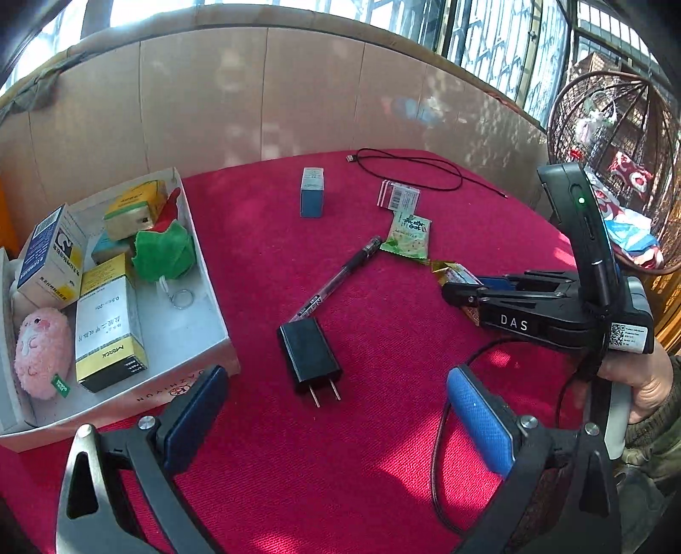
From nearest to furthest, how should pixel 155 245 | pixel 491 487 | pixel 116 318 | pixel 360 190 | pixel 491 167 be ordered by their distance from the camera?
pixel 491 487
pixel 116 318
pixel 155 245
pixel 360 190
pixel 491 167

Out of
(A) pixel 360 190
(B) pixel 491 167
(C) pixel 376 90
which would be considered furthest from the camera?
(B) pixel 491 167

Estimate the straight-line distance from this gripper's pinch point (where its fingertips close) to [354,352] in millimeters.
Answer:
49

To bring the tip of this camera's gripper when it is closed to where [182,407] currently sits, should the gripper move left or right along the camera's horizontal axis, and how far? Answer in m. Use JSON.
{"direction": "left", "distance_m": 0.053}

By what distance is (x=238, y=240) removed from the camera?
0.816ft

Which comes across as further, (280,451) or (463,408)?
(280,451)

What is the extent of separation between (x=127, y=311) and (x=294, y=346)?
0.126 metres

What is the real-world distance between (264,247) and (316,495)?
21.1 cm

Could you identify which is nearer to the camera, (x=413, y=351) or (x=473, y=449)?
(x=473, y=449)

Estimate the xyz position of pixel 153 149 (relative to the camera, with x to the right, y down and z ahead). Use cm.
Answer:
(-27.8, -21.0, 28.2)

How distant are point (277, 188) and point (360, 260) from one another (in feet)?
0.598

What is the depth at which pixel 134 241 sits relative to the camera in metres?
0.184

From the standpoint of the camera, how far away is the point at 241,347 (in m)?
0.168

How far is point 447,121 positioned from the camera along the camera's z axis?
1.956 feet

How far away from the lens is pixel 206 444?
119 mm

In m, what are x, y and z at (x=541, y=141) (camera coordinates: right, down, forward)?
(1.319, -0.952, 1.109)

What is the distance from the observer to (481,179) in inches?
19.68

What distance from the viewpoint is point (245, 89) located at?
1.000 ft

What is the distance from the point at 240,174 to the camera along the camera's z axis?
14.26 inches

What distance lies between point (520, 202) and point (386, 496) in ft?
1.945

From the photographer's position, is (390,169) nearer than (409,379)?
No

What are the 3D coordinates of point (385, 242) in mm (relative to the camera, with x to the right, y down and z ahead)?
(49, -47, 263)

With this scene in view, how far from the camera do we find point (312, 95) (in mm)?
374

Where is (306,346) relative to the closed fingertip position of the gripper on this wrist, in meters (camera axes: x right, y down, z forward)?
(-0.018, 0.000, 0.024)

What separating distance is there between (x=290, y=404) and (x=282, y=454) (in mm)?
32

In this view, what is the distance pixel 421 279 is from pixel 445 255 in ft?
0.194

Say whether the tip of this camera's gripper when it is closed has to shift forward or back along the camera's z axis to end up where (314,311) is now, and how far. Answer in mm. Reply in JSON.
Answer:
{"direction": "forward", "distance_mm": 68}
